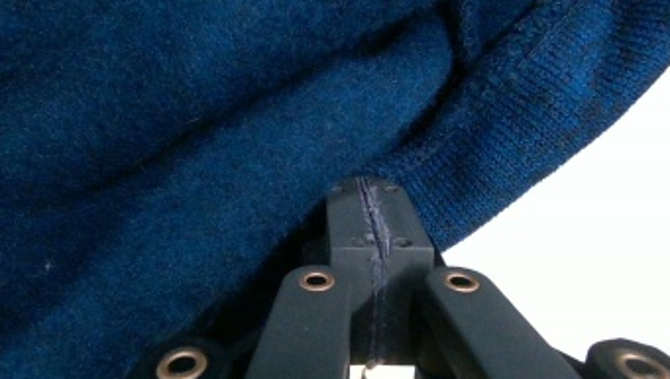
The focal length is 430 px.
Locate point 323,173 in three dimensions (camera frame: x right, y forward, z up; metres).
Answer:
(-0.003, 0.104, 0.004)

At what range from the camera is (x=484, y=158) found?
0.116m

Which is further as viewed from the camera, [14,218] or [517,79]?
[517,79]

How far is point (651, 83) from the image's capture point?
0.110 meters

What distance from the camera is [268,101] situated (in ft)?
0.333

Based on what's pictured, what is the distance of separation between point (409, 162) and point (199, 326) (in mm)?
69

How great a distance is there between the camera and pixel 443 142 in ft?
0.399

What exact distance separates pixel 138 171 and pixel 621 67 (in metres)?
0.121

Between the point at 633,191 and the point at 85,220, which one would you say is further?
the point at 633,191

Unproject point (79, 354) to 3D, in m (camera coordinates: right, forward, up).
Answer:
(-0.050, 0.082, -0.032)

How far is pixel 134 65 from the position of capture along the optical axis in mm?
103

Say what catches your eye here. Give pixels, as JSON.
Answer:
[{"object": "blue knit", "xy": [203, 99]}]

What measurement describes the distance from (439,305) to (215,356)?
0.115ft

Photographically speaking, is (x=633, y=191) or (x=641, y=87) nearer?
(x=641, y=87)

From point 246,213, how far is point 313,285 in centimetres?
2.8

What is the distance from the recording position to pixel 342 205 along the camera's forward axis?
9.5 centimetres

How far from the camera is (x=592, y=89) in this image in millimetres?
112

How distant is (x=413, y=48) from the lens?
0.384 feet
